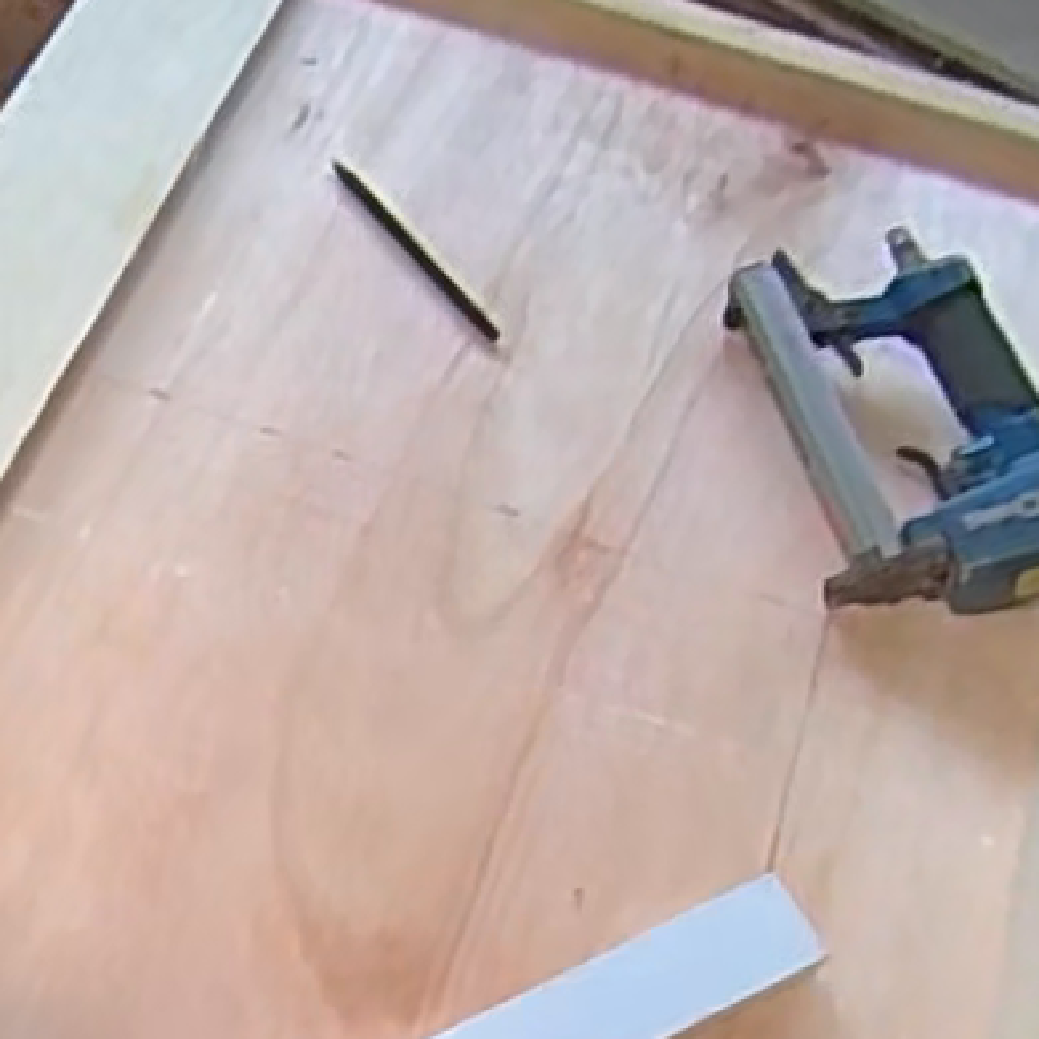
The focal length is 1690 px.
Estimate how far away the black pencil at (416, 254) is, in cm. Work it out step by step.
Opposite edges: (333, 159), (500, 340)
Physical size across the view ≈ 12.2 cm
Size in pixels = √((500 - 333)² + (340 - 159)²) = 246 px
Depth = focal length · physical size / size in pixels = 1690 · 12.2 / 246 = 83.8 cm
